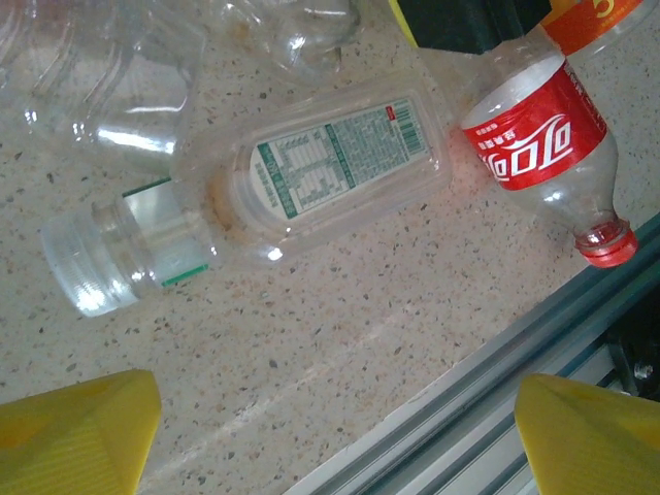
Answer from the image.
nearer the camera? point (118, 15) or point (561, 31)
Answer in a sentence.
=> Point (118, 15) is in front.
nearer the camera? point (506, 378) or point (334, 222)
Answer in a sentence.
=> Point (334, 222) is in front.
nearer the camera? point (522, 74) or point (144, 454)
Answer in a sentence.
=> Point (144, 454) is in front.
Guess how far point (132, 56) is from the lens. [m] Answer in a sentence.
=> It's about 0.142 m away.
